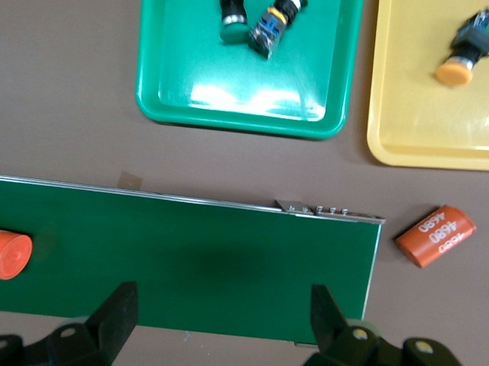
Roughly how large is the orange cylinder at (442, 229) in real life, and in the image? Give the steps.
Actual size ≈ 8.6 cm
Edges: (406, 255), (465, 214)
Size in the image = √((465 - 406)² + (255 - 214)²) = 72 px
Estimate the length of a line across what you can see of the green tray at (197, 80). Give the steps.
Actual size ≈ 25.0 cm
Edges: (139, 55), (352, 70)
Size in the image = √((352 - 139)² + (70 - 55)²) = 214 px
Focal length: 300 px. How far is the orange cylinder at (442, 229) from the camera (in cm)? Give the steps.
Distance from the camera = focal length × actual size / size in the image = 300 × 8.6 / 72 = 35.8 cm
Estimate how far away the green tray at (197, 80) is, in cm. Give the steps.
Distance from the camera = focal length × actual size / size in the image = 300 × 25.0 / 214 = 35.0 cm
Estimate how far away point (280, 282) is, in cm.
32.9
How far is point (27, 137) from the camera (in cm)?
37.6
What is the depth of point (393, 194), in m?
0.389
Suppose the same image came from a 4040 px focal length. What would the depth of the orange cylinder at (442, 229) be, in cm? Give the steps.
Distance from the camera = focal length × actual size / size in the image = 4040 × 8.6 / 72 = 482.6 cm
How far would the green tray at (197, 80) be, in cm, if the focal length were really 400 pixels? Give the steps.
Distance from the camera = focal length × actual size / size in the image = 400 × 25.0 / 214 = 46.7 cm
